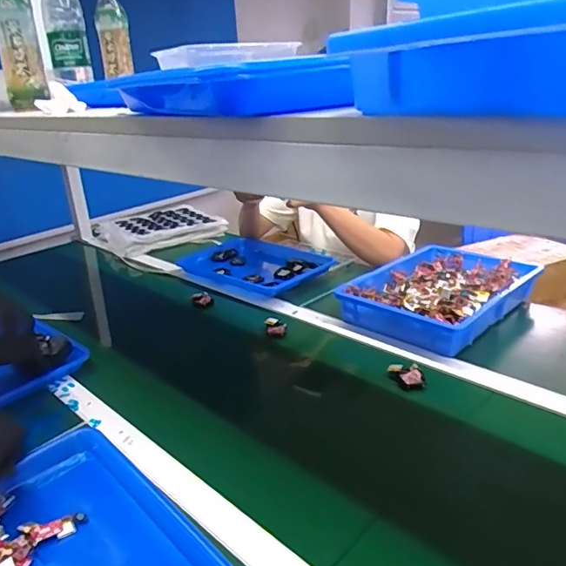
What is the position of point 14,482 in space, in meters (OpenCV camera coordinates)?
(-0.319, 0.238, 0.567)

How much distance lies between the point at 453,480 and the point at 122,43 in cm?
125.8

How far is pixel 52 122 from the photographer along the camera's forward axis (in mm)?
525

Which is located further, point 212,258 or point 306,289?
point 212,258

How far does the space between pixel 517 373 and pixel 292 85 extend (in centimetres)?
71.5

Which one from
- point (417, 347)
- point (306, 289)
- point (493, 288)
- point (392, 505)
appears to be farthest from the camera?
point (392, 505)

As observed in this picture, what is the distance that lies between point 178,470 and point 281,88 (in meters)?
0.528

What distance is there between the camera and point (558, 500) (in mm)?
1147

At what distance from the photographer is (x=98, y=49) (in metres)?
0.899

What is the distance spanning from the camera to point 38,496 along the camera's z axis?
22.30 inches

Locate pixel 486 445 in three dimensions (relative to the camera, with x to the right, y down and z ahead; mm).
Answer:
(501, 403, 1268)

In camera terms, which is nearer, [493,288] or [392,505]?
[493,288]

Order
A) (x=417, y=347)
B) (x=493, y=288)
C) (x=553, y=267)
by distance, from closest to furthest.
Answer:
(x=417, y=347) → (x=493, y=288) → (x=553, y=267)

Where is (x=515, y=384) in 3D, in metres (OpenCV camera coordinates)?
(0.319, 0.141, 0.711)

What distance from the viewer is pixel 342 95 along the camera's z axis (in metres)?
0.295

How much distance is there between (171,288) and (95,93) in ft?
2.001

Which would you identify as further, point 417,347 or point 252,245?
point 252,245

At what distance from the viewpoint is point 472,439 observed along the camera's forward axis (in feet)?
4.206

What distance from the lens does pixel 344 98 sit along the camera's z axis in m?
0.297

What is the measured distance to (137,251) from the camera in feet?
4.252

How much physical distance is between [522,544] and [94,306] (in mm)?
1318

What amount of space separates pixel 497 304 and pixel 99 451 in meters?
0.672

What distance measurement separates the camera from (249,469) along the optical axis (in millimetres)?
1107
